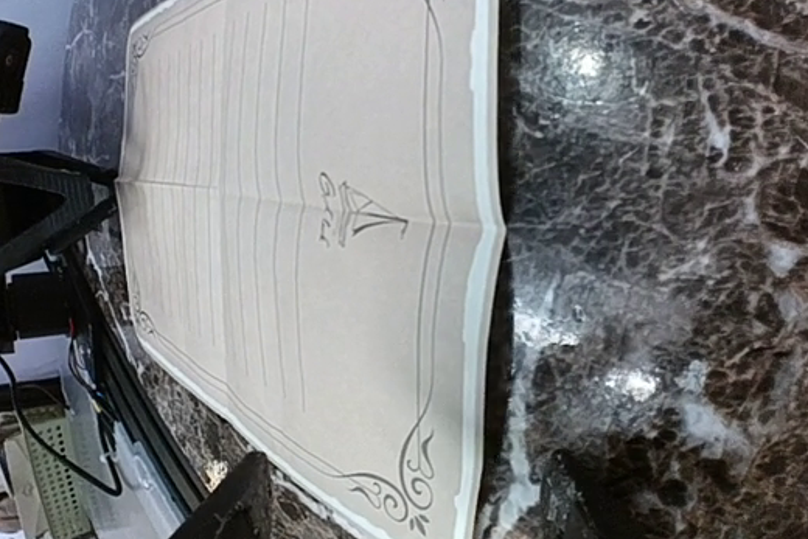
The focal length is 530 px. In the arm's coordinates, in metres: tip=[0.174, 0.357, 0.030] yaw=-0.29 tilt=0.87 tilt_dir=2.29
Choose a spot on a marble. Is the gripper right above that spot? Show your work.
Marble: at (704, 323)
Spot straight below the gripper: (476, 442)
Error right in the image ≈ 0.048 m
Error up in the image ≈ 0.033 m
Image right, in the arm's axes = (cos(yaw), sin(yaw)) = (cos(-0.29), sin(-0.29)) = (0.958, -0.286)
Image up, in the arm's axes = (-sin(yaw), cos(yaw)) = (0.286, 0.958)
Move = error right × image right + error up × image up = 0.048 × (0.958, -0.286) + 0.033 × (0.286, 0.958) = (0.055, 0.018) m
Goal = tip + move = (0.174, 0.357) + (0.055, 0.018) = (0.229, 0.375) m
Distance to move = √(0.055² + 0.018²) = 0.058 m
Lined up (within 0.02 m)? 0.058 ≥ 0.02, so no
